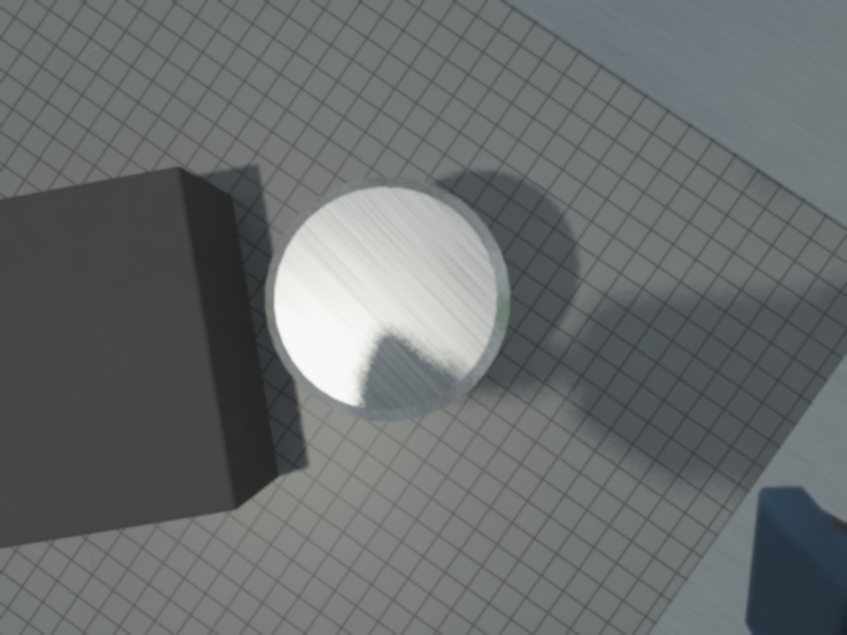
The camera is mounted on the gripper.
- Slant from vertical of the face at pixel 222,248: 0°
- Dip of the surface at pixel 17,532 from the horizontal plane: 0°
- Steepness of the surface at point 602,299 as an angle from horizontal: 0°
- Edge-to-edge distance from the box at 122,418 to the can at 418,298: 3 centimeters
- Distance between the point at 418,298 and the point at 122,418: 12 centimeters
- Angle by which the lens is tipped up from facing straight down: 3°
